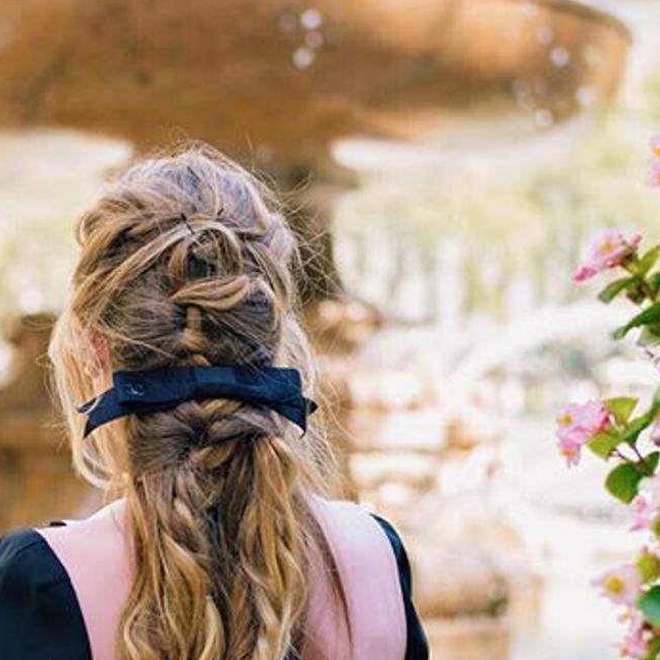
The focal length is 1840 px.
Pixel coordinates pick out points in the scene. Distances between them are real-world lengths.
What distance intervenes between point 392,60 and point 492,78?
42 cm

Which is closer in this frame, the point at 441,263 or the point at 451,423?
the point at 451,423

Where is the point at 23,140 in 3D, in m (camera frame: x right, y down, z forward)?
(-1.16, -0.72, 7.07)

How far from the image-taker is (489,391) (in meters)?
9.47

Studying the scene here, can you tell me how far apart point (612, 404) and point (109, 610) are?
0.54 m

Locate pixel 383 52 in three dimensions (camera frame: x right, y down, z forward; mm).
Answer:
(181, -934, 6267)

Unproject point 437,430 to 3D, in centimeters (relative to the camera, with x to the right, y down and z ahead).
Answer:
(47, 44, 812)

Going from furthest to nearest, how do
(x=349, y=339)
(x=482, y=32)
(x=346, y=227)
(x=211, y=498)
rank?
1. (x=346, y=227)
2. (x=349, y=339)
3. (x=482, y=32)
4. (x=211, y=498)

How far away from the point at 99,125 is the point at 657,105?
26657 mm

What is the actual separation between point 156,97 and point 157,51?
11.3 inches

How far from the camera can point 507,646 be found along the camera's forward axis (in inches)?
276

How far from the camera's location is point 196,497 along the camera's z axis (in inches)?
70.2

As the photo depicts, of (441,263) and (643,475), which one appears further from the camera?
(441,263)

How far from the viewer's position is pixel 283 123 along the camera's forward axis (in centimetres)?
674

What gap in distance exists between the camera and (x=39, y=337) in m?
8.13

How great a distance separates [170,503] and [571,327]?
17296 millimetres

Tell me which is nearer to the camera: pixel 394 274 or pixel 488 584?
pixel 488 584

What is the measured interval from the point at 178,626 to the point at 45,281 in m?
29.6

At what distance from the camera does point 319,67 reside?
6297mm

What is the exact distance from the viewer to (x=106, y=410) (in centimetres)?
180

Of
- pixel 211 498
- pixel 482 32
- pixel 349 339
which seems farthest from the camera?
pixel 349 339

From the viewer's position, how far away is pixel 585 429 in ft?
4.99

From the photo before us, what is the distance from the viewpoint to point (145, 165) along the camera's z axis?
1.94m
